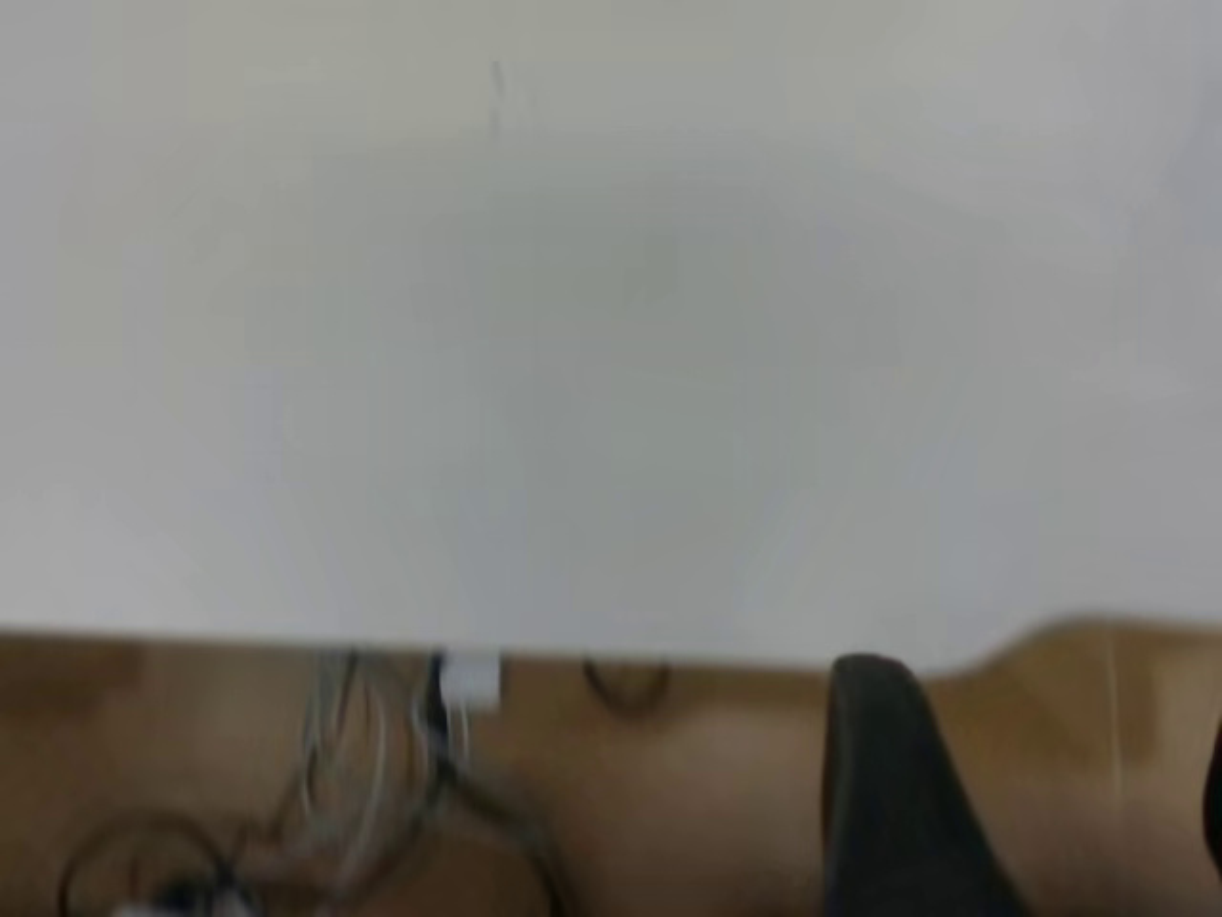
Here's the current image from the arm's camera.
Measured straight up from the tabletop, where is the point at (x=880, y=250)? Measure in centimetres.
0.0 cm
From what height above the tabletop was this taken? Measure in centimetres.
45.9 cm
